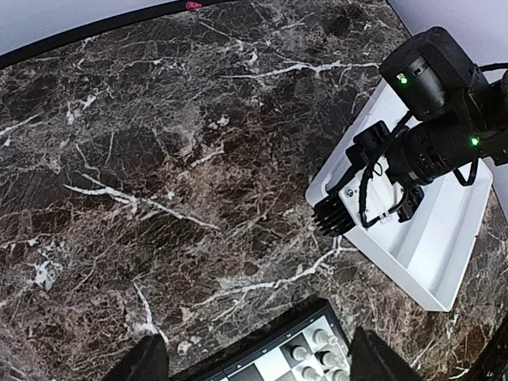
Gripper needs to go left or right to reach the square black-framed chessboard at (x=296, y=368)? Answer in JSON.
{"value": "right"}

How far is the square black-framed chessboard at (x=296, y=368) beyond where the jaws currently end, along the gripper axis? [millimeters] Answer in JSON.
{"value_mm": 151}

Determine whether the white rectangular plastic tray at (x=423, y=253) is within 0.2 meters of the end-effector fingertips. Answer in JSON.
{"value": false}

